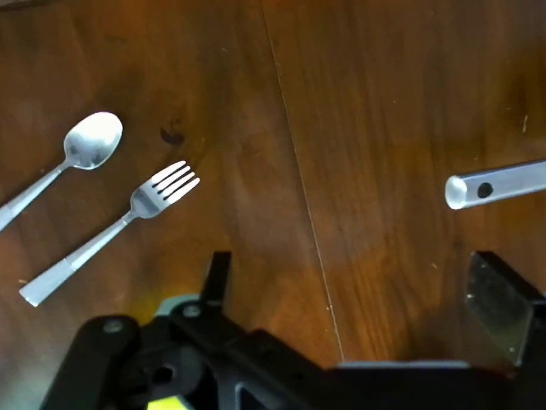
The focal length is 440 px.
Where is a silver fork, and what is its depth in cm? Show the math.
Position in the image: (159, 192)
Edge pixels: (22, 295), (190, 169)
Apparent span = sqrt((190 - 22)^2 + (295 - 169)^2) = 210 px
True span: about 18.1 cm
Depth = focal length * true span / apparent span = 440 * 18.1 / 210 = 37.9 cm
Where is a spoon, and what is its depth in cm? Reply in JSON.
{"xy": [93, 137], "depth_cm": 34.4}
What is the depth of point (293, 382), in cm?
8.2
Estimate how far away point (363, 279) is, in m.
0.426
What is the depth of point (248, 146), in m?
0.376
